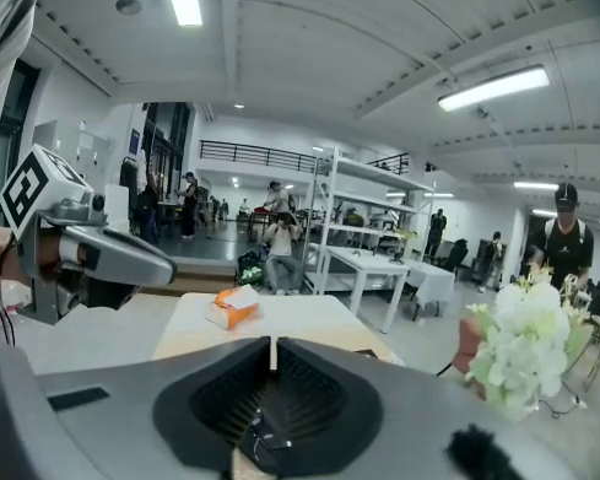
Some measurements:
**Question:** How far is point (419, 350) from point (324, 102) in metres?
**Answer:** 3.55 m

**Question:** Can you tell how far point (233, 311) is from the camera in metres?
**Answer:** 0.47 m

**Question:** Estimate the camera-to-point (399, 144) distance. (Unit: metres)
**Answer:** 3.12 m

